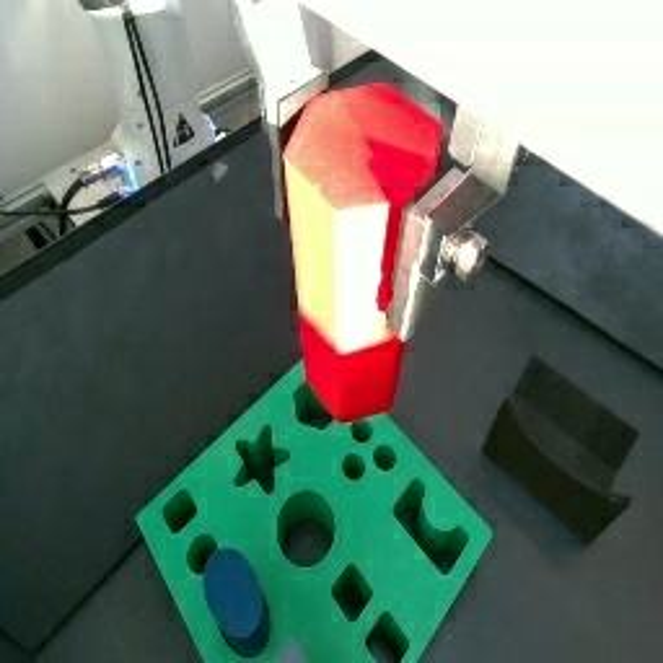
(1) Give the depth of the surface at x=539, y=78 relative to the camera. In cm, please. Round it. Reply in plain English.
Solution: The surface at x=539, y=78 sits 7 cm from the camera.
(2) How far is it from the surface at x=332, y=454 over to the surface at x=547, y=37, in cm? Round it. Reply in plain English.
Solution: The segment joining the surface at x=332, y=454 and the surface at x=547, y=37 has a length of 36 cm.
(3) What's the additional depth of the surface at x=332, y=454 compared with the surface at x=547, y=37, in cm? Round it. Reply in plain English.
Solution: The surface at x=332, y=454 sits deeper in the scene than the surface at x=547, y=37, by 33 cm.
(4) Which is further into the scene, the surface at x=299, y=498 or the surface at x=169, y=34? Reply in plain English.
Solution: From the camera's viewpoint, the farther of the surface at x=299, y=498 and the surface at x=169, y=34 is the surface at x=169, y=34.
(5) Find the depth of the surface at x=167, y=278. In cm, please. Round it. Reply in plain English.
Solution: The camera sees the surface at x=167, y=278 at a depth of 42 cm.
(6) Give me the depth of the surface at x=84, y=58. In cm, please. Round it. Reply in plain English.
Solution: The z-distance from the camera to the surface at x=84, y=58 is 71 cm.
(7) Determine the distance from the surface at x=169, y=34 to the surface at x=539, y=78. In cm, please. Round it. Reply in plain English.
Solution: A straight line from the surface at x=169, y=34 to the surface at x=539, y=78 would be 56 cm long.
